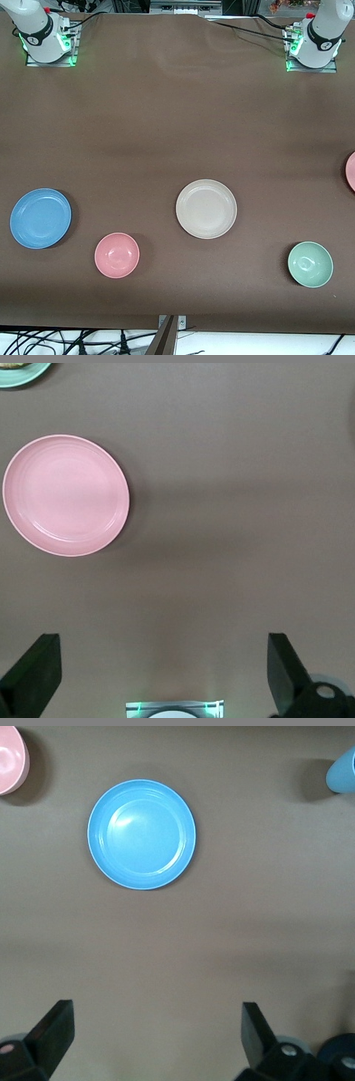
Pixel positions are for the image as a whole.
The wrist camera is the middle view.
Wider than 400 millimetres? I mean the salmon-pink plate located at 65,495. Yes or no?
No.
